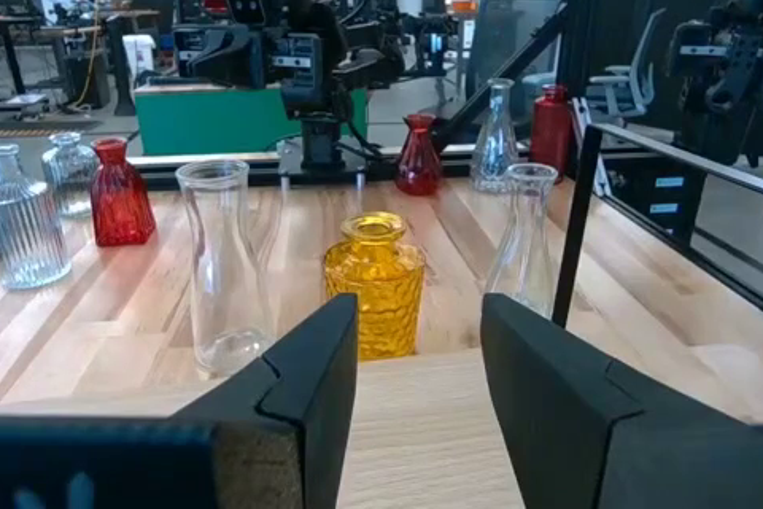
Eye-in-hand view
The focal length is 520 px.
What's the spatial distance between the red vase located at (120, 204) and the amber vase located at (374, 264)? 352 mm
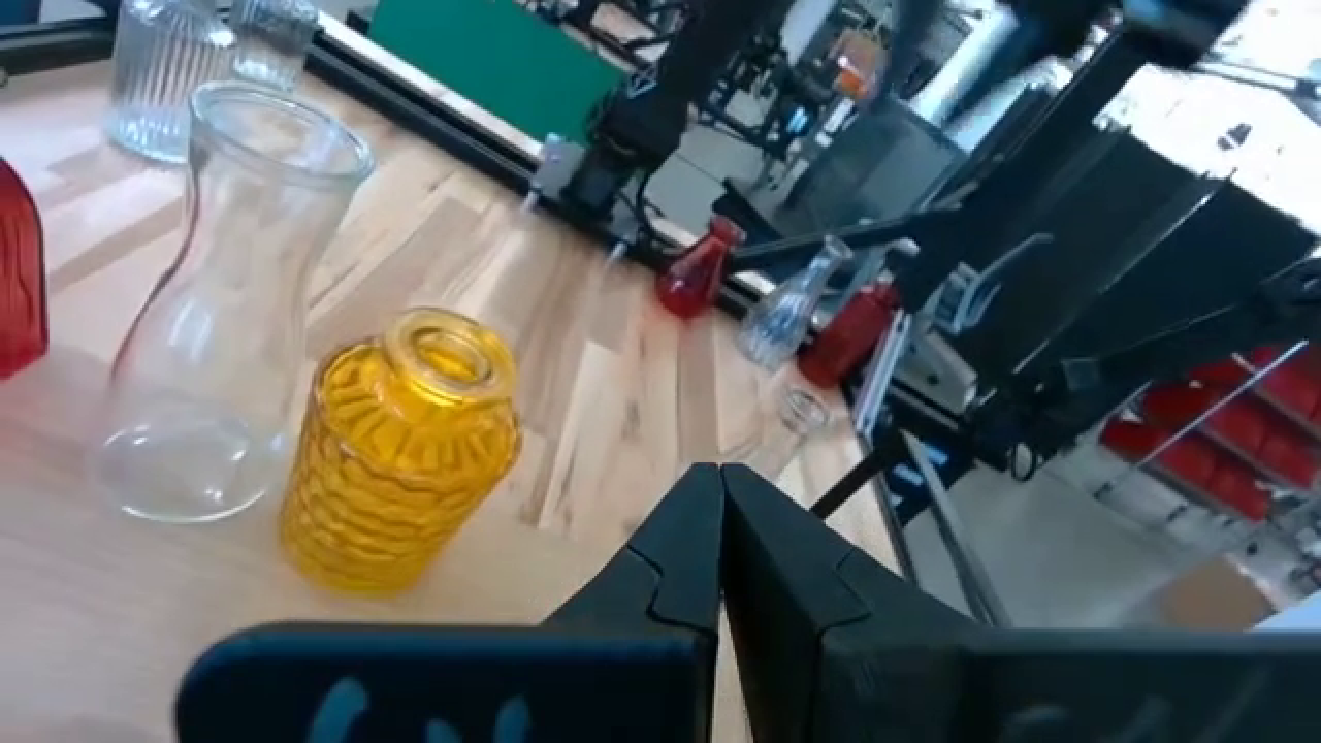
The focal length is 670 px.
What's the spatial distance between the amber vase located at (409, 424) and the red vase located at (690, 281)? 498 mm
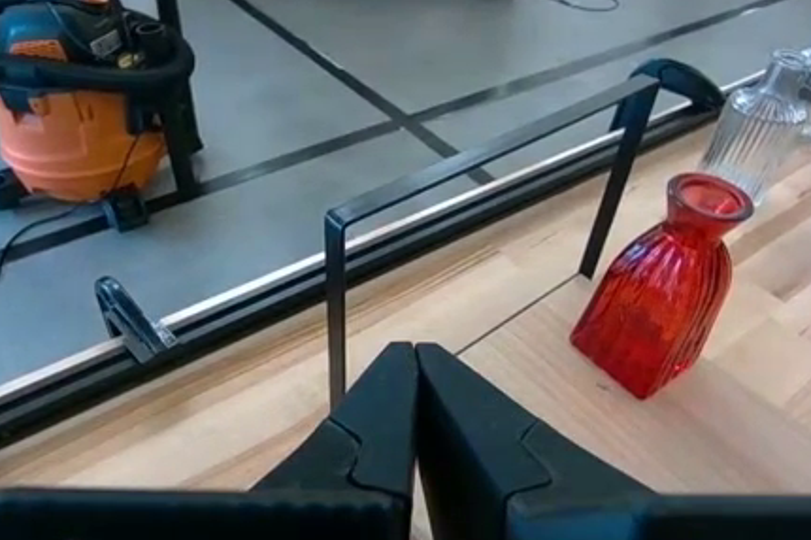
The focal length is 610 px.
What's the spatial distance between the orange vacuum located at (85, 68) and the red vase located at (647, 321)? 1574 mm
